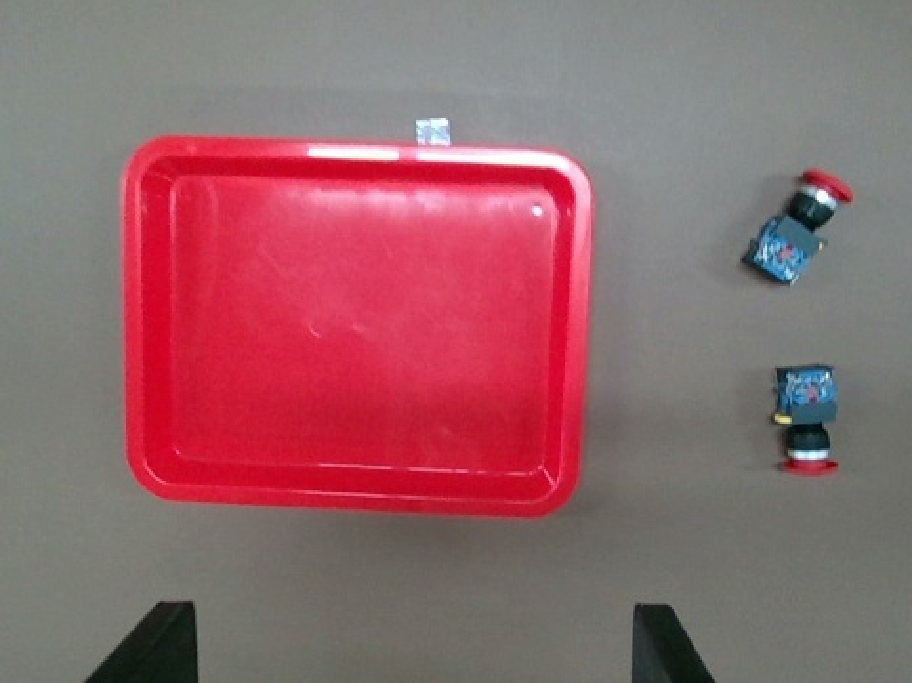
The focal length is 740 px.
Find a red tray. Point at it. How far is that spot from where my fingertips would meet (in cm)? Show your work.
Where the fingertips would meet: pixel (417, 619), depth ~ 16.4 cm
Red tray: pixel (352, 323), depth ~ 55.8 cm
Forward = object depth - fingertip depth = 55.8 - 16.4 = 39.4 cm
Right of the fingertips ~ -7.4 cm
Down from the fingertips ~ -7.5 cm
Straight-line distance = sqrt(forward**2 + right**2 + down**2) = sqrt(39.4**2 + (-7.4)**2 + (-7.5)**2) = 40.8 cm
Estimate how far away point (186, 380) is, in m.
0.568
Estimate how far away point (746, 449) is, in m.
0.569
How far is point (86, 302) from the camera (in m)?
0.566
